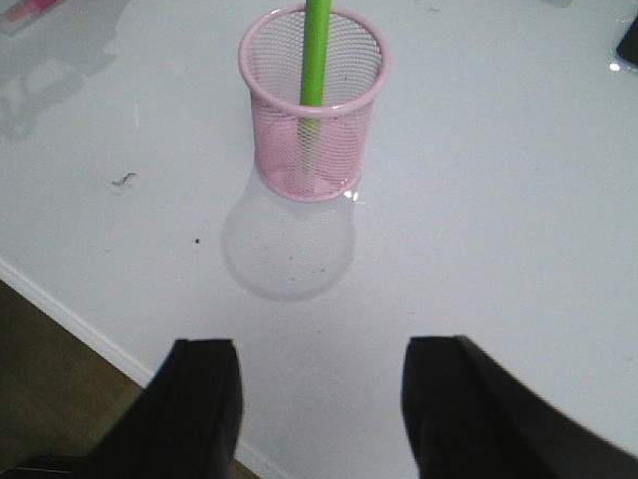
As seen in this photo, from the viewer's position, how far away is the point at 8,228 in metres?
0.36

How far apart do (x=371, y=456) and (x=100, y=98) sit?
1.073 feet

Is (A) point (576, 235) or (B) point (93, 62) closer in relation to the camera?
(A) point (576, 235)

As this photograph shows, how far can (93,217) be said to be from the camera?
0.37m

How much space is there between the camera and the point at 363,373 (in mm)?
326

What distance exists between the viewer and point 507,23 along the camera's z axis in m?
0.48

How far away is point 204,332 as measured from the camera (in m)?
0.33

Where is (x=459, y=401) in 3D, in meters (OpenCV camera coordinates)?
(0.024, 0.028, 0.093)

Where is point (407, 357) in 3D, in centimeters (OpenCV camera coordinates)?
(1.8, 2.4, 11.0)

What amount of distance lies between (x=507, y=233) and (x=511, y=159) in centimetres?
6.6

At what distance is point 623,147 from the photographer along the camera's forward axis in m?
0.42

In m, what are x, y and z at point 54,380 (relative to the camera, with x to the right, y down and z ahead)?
(-0.508, 0.270, 1.022)

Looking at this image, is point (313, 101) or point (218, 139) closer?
point (313, 101)

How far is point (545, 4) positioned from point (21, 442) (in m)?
1.06

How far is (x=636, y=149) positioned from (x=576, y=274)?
130 mm

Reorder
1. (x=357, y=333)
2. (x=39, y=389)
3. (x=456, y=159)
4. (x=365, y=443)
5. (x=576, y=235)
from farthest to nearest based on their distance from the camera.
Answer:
(x=39, y=389) → (x=456, y=159) → (x=576, y=235) → (x=357, y=333) → (x=365, y=443)

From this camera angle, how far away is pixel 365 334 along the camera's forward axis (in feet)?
1.11

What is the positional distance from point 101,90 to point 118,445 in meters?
0.40

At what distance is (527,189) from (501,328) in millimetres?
113

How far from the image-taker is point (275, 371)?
324mm

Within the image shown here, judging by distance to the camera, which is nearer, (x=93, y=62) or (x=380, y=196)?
(x=380, y=196)

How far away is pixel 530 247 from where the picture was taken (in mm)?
374

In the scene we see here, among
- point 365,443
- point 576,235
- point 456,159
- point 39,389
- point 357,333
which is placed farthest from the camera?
point 39,389
